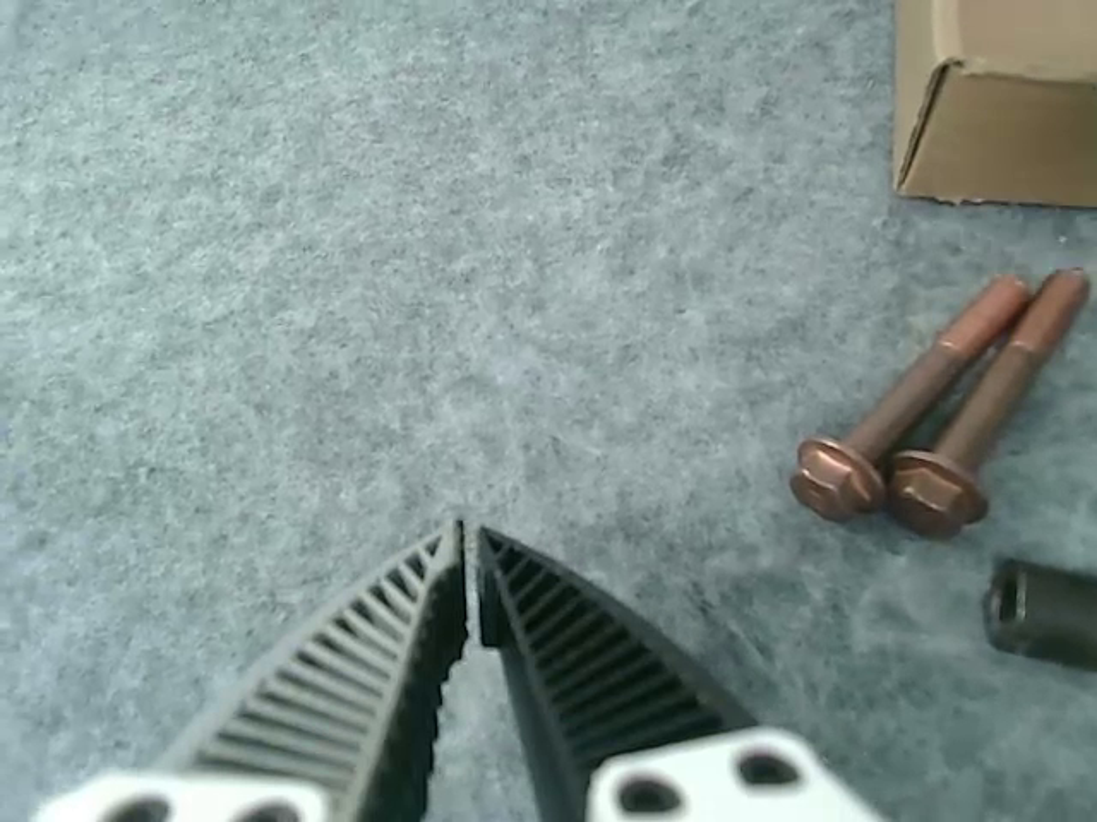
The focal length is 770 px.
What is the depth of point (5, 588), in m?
0.194
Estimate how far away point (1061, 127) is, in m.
0.164
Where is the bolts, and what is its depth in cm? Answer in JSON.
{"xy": [904, 399], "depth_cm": 16.5}
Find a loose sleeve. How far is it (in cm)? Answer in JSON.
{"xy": [1043, 613], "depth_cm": 14.1}
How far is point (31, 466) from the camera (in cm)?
20.8
